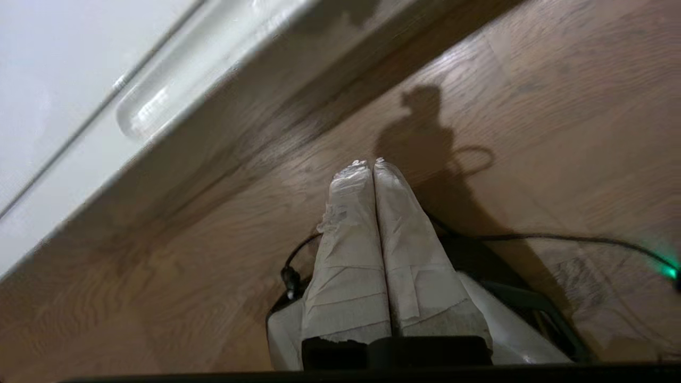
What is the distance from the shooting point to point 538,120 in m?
0.575

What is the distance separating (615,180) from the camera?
1.841 ft

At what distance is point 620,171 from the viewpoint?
22.14 inches

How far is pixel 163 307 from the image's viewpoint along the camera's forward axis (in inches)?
30.72

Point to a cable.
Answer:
(558, 238)

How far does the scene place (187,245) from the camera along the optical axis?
2.588ft

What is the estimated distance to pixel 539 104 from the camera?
57.2 centimetres
